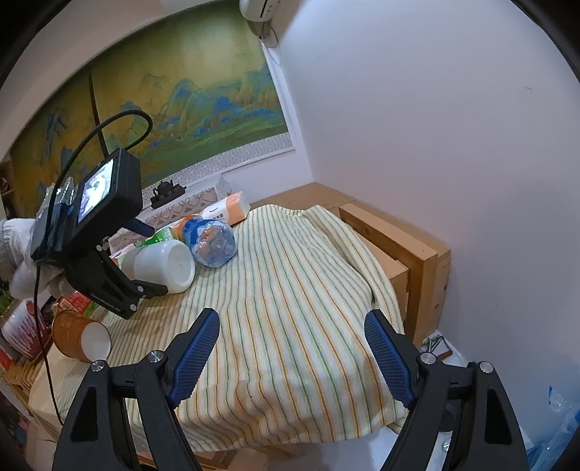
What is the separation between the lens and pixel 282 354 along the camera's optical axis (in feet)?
0.495

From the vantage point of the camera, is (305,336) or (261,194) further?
(261,194)

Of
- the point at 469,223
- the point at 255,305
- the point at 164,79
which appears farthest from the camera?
the point at 164,79

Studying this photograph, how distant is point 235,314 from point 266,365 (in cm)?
7.2

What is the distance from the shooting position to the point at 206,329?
95 mm

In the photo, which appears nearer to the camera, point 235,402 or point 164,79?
point 235,402

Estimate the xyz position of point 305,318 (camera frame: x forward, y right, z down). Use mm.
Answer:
(175, 11, 55)

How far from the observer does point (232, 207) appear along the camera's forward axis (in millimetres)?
408

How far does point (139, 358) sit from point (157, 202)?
1.246 m

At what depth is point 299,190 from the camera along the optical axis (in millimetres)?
1736

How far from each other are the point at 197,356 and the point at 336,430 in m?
0.113

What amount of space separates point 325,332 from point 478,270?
68.5 centimetres

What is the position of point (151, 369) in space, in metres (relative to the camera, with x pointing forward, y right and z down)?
(0.059, -0.049, 0.042)

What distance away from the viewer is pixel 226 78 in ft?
4.235

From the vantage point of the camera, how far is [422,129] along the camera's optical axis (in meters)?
0.554

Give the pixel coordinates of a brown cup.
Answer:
[78,338]

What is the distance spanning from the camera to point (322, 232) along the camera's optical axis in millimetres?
354

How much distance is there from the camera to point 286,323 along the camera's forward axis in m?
0.176
